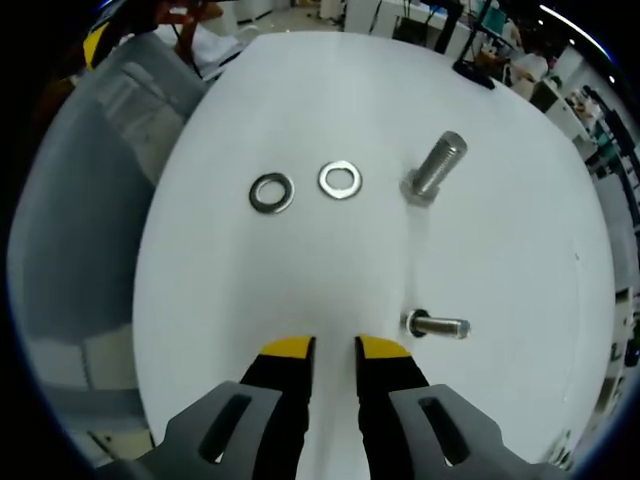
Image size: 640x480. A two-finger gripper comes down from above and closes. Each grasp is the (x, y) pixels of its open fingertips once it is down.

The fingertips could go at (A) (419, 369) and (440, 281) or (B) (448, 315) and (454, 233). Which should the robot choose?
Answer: A

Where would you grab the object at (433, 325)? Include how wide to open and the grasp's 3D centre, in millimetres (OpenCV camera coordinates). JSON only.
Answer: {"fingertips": [[423, 369], [440, 281]], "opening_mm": 53, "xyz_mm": [61, 47, 104]}

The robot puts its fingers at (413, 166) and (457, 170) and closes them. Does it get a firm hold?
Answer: Yes

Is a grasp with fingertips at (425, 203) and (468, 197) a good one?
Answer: No

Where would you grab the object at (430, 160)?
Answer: [[413, 149], [458, 187]]

